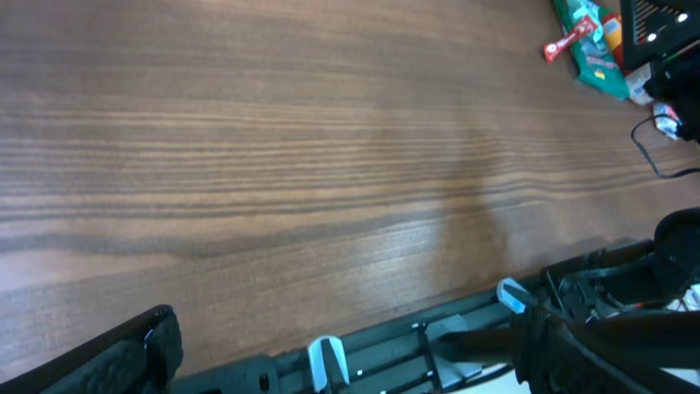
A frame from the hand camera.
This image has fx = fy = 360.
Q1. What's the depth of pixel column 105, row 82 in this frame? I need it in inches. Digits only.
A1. 11.8

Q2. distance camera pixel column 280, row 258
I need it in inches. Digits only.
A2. 11.9

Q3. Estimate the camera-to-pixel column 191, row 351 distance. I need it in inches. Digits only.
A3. 9.9

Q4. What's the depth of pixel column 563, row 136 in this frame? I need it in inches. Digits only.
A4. 21.5

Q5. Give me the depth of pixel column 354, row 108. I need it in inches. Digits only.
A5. 15.8

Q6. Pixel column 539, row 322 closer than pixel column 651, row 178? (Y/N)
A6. Y

